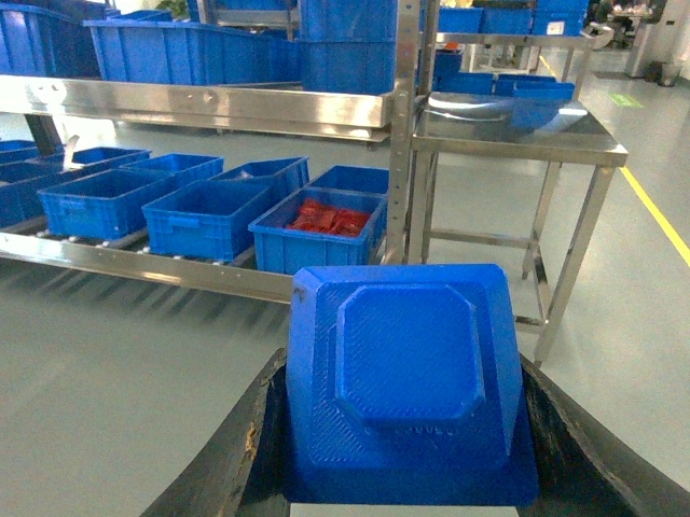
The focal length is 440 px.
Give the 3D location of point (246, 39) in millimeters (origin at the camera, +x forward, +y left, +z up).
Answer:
(1318, 329, 698)

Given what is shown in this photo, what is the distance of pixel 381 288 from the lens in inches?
3.05

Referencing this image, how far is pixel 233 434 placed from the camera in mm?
65

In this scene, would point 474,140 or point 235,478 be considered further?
point 474,140

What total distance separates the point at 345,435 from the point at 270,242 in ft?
4.215

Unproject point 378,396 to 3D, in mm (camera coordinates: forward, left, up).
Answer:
(69, -4, -20)

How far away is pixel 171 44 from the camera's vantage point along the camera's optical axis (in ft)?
3.672

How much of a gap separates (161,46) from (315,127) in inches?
18.61

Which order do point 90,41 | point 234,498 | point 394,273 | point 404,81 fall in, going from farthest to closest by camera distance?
point 90,41
point 404,81
point 394,273
point 234,498

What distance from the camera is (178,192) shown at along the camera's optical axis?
1639 mm

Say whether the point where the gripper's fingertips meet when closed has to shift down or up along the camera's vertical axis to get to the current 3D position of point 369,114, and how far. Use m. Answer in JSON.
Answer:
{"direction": "up", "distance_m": 0.386}

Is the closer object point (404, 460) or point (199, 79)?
point (404, 460)

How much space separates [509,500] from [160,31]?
1.331m

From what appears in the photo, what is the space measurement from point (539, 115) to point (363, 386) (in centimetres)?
156.8

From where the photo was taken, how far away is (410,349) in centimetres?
7.1

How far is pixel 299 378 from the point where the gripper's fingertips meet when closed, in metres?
0.024

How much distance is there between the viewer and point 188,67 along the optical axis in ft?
3.722

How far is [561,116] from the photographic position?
4.620 feet

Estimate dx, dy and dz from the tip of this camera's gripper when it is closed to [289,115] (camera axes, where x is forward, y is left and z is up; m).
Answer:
(0.967, 0.169, 0.398)

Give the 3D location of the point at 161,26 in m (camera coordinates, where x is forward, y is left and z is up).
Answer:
(1.071, 0.478, 0.600)

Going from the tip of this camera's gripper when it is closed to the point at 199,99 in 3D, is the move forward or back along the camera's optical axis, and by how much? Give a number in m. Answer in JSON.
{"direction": "forward", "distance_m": 1.000}

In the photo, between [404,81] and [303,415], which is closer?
[303,415]

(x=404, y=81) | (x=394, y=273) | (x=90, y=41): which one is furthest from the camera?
(x=90, y=41)

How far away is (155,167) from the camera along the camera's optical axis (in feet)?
7.135

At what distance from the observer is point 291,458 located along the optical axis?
10.6cm

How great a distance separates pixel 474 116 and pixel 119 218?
1270 millimetres

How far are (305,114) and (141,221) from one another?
958 millimetres
